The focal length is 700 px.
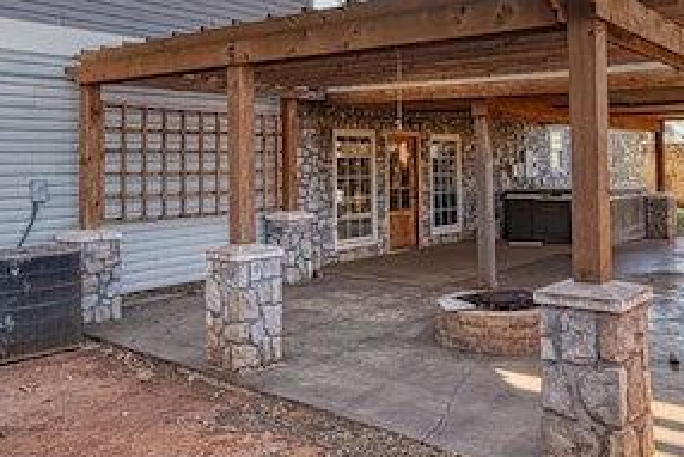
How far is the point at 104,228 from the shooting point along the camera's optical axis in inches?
304

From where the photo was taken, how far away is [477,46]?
5.34m

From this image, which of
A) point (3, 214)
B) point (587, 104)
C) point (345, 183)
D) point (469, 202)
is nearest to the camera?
point (587, 104)

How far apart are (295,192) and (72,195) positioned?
2786 mm

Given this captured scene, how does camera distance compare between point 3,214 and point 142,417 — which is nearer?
point 142,417

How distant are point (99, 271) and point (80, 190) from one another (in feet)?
2.99

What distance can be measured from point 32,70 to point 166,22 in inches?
67.7

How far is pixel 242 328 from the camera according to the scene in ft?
18.3

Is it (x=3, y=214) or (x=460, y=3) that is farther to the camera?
(x=3, y=214)

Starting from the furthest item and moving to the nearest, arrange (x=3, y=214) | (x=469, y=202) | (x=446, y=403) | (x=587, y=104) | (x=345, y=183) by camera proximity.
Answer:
(x=469, y=202) > (x=345, y=183) > (x=3, y=214) > (x=446, y=403) > (x=587, y=104)

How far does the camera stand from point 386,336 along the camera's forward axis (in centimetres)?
650

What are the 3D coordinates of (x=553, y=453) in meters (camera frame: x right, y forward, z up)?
(1.09, 3.68, -1.13)

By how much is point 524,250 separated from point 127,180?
7.13 meters

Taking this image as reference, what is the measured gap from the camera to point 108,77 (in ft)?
22.3

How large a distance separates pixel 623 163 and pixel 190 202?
1786cm

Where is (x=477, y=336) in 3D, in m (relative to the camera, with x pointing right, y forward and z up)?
(1.13, 5.88, -0.87)

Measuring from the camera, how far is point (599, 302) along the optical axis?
350 centimetres

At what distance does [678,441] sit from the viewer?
4070 mm

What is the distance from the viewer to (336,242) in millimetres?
10723

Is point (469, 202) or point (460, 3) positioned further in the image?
point (469, 202)

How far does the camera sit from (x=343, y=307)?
7.72 metres

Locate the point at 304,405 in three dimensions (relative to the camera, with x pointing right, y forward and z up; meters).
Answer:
(-0.24, 4.90, -1.17)

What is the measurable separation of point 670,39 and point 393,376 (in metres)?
3.12
